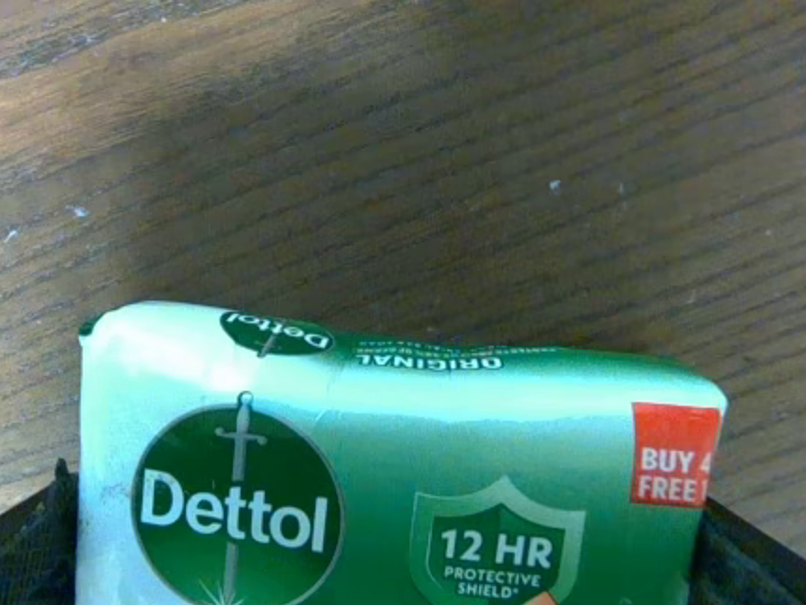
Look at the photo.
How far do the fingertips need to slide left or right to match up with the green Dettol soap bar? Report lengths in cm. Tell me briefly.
0.2 cm to the left, roughly.
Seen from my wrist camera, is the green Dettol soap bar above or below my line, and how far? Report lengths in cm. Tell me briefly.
2.2 cm up in the tool frame.
